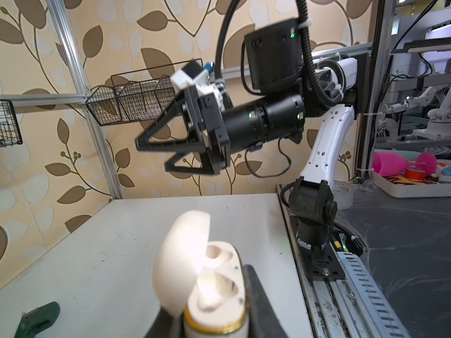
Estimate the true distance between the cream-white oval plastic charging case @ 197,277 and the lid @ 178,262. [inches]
0.3 inches
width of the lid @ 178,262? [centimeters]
1.7 centimeters
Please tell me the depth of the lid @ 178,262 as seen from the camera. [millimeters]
67 millimeters
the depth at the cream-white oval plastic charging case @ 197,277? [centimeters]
6.7 centimeters
